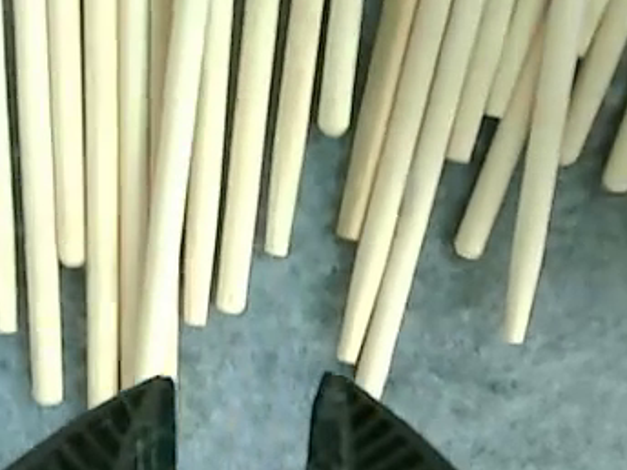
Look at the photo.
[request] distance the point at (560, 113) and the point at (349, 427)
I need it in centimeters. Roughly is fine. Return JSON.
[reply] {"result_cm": 7}
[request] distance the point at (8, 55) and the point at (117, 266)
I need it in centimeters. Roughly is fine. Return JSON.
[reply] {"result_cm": 4}
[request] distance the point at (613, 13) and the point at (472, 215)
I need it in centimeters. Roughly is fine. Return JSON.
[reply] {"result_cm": 4}
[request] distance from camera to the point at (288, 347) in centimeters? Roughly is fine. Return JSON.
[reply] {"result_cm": 16}
